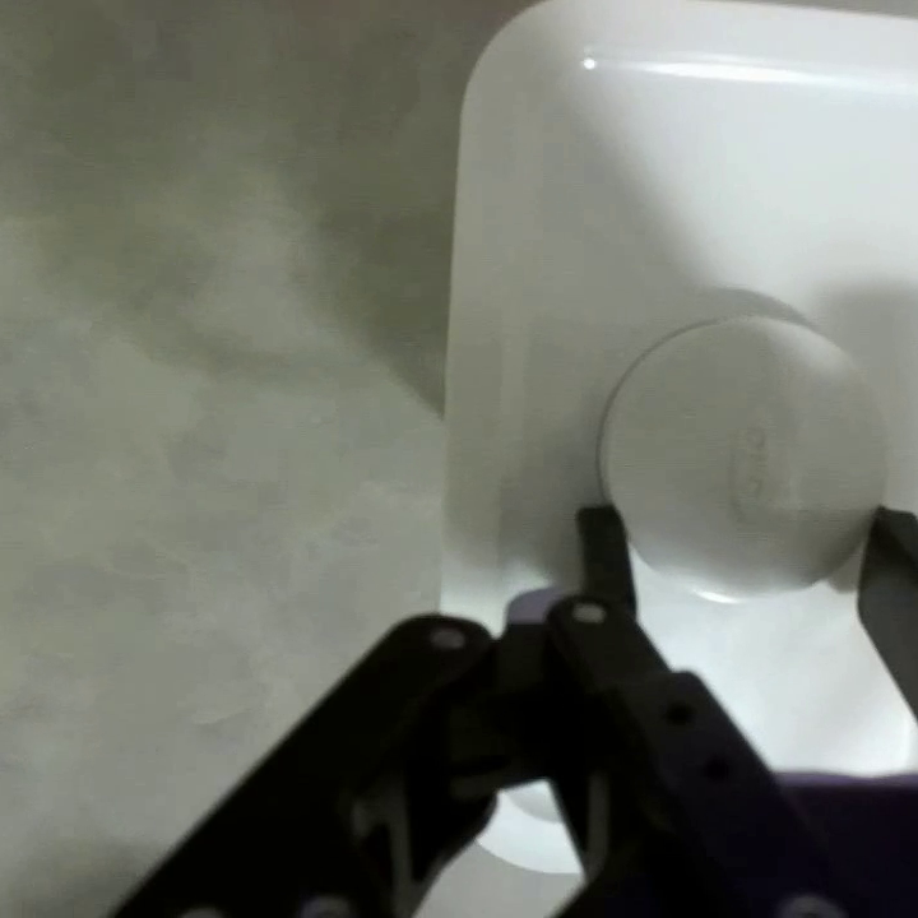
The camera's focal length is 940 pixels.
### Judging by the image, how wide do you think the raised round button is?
5.1cm

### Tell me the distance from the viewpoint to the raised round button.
16.4cm

